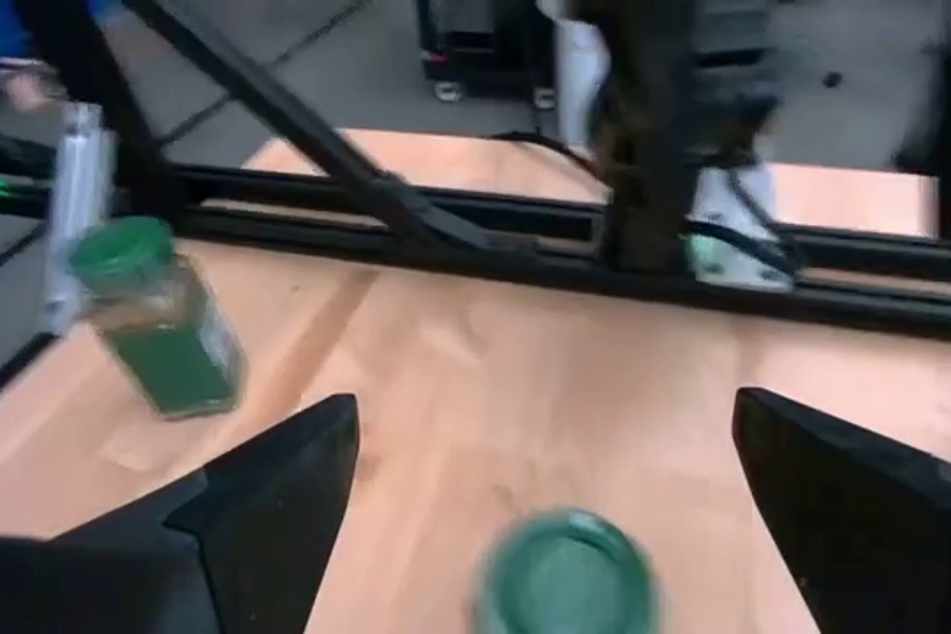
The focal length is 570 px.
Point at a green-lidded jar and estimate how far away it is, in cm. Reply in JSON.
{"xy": [154, 316], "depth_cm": 26.4}
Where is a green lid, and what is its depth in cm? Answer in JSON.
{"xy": [122, 254], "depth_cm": 25.0}
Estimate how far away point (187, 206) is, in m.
0.445
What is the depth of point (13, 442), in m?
0.312
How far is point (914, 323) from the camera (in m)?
0.329
